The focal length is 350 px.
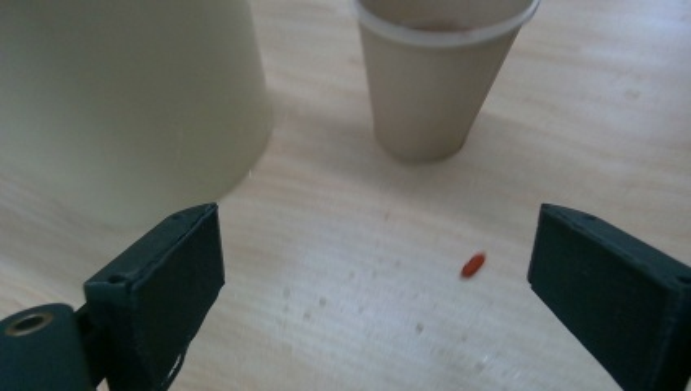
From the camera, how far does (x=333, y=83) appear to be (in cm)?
23.3

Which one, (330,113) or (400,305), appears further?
(330,113)

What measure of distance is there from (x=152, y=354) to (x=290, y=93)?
0.633 ft

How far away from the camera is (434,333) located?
14.8 centimetres

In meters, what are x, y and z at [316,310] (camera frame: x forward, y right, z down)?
(0.157, -0.012, 0.051)

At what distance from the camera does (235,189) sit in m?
0.19

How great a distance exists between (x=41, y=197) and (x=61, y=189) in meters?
0.06

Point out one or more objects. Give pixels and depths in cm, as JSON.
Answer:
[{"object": "paper cup", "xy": [440, 74], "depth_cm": 14.1}]

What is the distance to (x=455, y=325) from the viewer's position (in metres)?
0.15

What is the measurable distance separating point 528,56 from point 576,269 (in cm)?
20.5

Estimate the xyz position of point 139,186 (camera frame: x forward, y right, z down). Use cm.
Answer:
(16.3, -9.5, -0.5)

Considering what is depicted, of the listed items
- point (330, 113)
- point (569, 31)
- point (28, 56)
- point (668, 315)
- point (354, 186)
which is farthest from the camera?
point (569, 31)

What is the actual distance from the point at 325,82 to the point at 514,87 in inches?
4.72

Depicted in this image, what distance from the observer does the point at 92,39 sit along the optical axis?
110 mm

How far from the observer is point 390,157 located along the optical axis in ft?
0.65

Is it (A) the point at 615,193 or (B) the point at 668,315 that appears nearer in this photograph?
(B) the point at 668,315

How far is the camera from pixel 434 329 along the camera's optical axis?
149mm

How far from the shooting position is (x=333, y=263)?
16.8 cm
